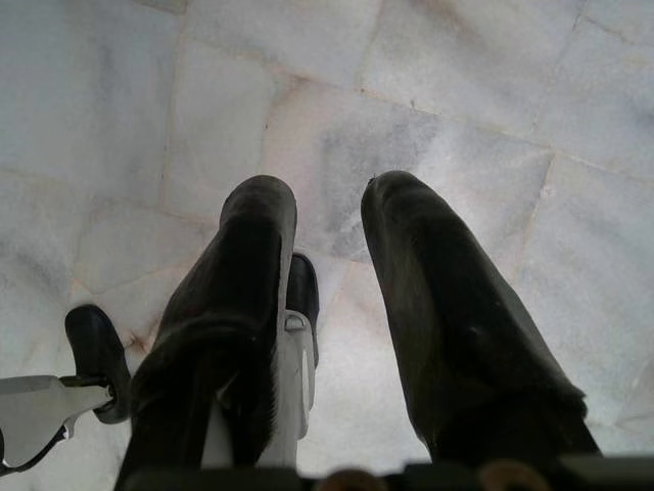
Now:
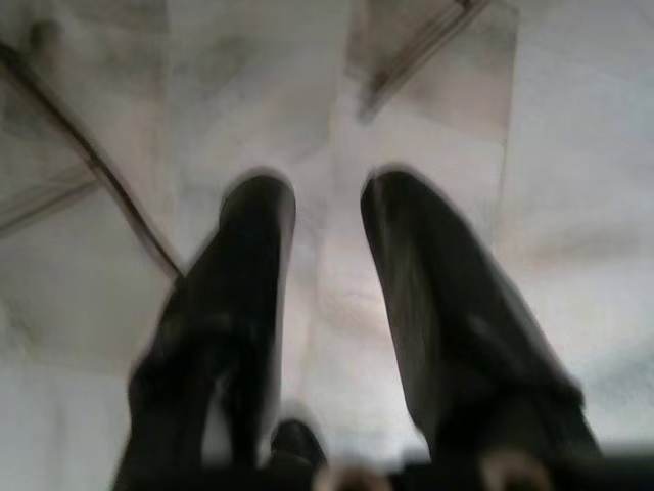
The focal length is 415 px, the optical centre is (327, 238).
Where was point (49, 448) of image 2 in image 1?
[109, 85]
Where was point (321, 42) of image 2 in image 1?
out of view
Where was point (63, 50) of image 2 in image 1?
out of view
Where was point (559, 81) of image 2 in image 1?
out of view
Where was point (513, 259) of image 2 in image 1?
out of view
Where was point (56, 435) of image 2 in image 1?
[115, 73]
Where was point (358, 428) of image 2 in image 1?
[419, 109]
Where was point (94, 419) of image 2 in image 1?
[152, 64]
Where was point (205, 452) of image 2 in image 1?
on the gripper
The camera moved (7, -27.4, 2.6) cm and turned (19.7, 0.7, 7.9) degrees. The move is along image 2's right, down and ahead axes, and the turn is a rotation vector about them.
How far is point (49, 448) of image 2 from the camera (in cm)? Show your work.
Match in image 1: (109, 85)
Lens distortion: small
Corrected for the turn = (109, 85) rotated by (-19.7, -0.7, -7.9) degrees = (105, 263)
Disparity in y = 263 - 448 = -185 px
Pixels from centre = 263 - 238 = 25 px
Depth = (focal length * move down - pixels from centre * move ahead) / disparity = (415 * (-27.4) - 25 * 2.6) / (-185) = (-11371 - 65) / (-185) = -11436 / (-185) = 61.8 cm
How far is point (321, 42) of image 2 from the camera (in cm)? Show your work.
Match in image 1: out of view, so can't triangulate
Estimated depth ~ 82.3 cm
